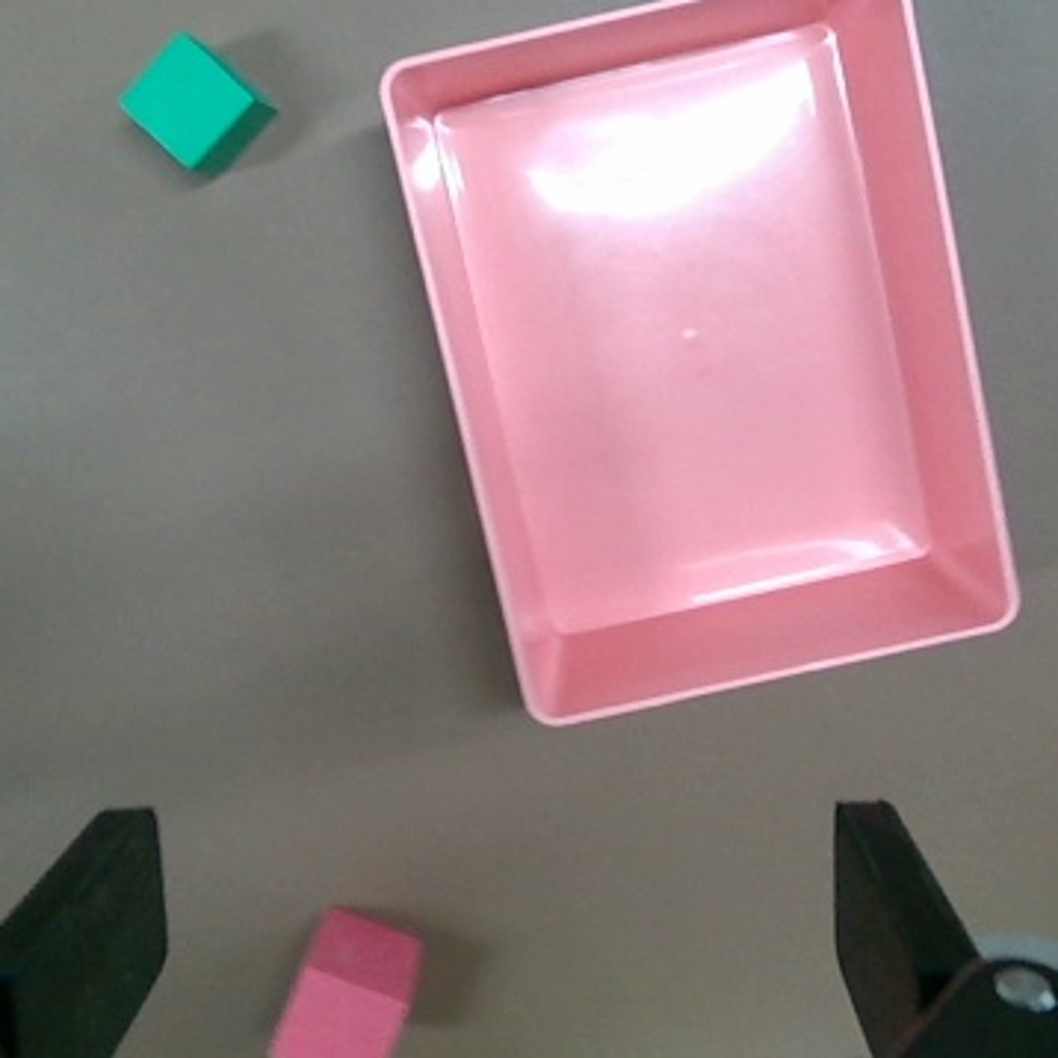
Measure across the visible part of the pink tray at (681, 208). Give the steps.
True size ≈ 32.9 cm
Edges: (637, 9), (785, 672)
Size in pixels = √((785 − 637)² + (672 − 9)²) = 679 px
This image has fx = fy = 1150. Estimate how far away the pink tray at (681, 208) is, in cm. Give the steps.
Depth = focal length × true size / size in pixels = 1150 × 32.9 / 679 = 55.7 cm
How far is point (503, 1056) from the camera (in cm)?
69.0
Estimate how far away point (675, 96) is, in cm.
61.0
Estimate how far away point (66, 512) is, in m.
0.644
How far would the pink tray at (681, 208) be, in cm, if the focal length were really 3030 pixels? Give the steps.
Depth = focal length × true size / size in pixels = 3030 × 32.9 / 679 = 146.8 cm
